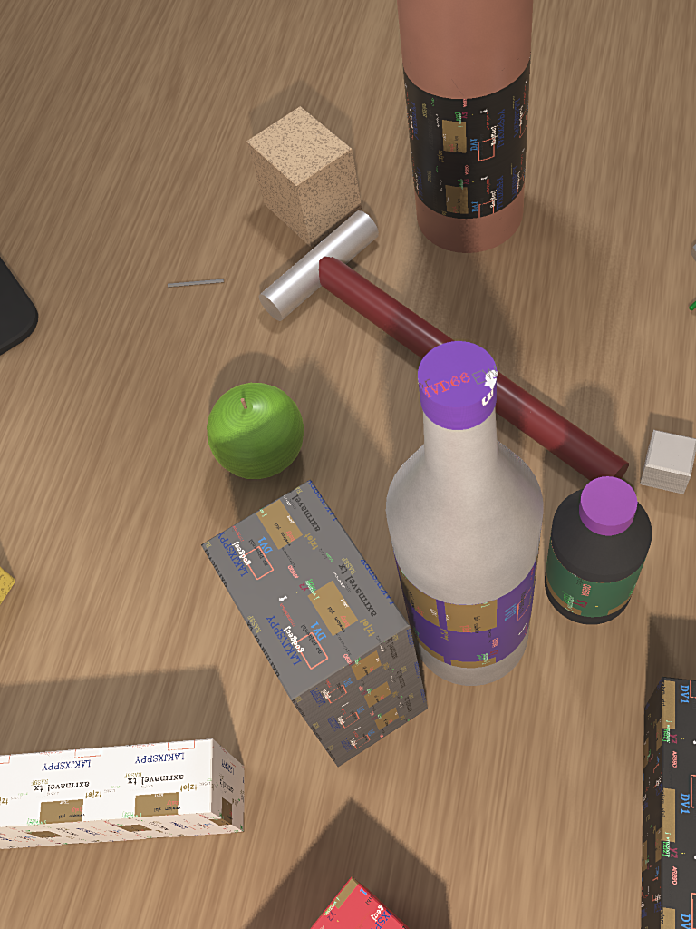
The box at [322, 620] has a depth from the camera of 18.4 inches.
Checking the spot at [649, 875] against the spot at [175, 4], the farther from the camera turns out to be the spot at [175, 4].
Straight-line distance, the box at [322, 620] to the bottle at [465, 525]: 3.6 inches.
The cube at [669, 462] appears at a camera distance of 24.9 inches.
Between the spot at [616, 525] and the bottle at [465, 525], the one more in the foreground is the bottle at [465, 525].
